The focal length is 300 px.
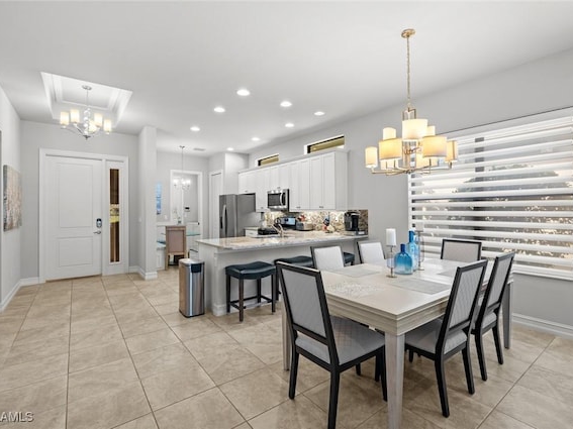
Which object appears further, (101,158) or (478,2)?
(101,158)

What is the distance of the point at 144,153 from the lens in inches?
229

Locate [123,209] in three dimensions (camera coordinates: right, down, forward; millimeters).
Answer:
(-3331, -104, 6248)

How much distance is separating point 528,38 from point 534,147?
1090 mm

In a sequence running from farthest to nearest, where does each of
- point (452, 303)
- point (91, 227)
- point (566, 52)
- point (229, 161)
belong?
point (229, 161) > point (91, 227) > point (566, 52) > point (452, 303)

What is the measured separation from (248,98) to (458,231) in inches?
131

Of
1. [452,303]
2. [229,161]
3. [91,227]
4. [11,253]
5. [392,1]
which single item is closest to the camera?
[452,303]

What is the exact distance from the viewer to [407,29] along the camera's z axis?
8.81 ft

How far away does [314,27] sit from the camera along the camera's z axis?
2.66m

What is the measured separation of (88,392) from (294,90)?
377 centimetres

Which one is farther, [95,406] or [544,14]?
[544,14]

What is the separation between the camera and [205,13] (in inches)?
97.2

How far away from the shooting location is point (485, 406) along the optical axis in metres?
2.03

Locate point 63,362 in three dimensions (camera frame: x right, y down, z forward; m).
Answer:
(-1.93, 1.29, 2.64)

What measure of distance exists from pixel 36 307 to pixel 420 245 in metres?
4.92

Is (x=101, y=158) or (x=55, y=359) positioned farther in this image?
(x=101, y=158)

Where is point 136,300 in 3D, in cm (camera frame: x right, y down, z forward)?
(-218, 125, 445)

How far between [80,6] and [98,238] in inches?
187

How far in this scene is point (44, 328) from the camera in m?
3.41

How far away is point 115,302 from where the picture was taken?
4352mm

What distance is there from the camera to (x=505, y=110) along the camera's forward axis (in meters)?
3.48

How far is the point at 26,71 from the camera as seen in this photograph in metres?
3.45

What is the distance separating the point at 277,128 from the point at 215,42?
302 cm
